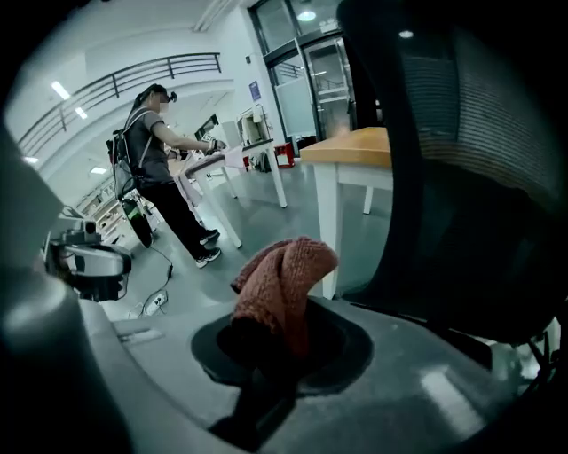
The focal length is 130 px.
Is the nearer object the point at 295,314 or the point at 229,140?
the point at 295,314

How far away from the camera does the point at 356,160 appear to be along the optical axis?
0.188 meters

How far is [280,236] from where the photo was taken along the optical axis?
1184 millimetres

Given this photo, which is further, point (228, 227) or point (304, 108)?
point (304, 108)

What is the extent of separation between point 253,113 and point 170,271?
10.668ft

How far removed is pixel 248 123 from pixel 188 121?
301.2 centimetres

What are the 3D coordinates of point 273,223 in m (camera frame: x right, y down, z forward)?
(-0.117, -0.066, 1.350)

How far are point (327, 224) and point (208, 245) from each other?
4.502ft

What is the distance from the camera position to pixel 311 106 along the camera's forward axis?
2.118m

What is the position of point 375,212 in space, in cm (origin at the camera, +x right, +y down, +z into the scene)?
(85.9, -17.2, 113.6)

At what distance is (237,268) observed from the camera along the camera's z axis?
3.323 feet

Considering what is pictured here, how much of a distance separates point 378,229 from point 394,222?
107.0 cm

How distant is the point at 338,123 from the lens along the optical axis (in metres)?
2.090

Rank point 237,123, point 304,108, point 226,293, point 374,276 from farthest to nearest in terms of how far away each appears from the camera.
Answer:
1. point 237,123
2. point 304,108
3. point 226,293
4. point 374,276

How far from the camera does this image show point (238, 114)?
111.64 inches

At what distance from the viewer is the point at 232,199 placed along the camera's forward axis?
2119mm

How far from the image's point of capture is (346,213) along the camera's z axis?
1222 mm

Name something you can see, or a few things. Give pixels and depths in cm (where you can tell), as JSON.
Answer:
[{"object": "reddish knitted cloth", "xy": [280, 288]}, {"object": "wooden-topped white table", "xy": [355, 146], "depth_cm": 19.5}]
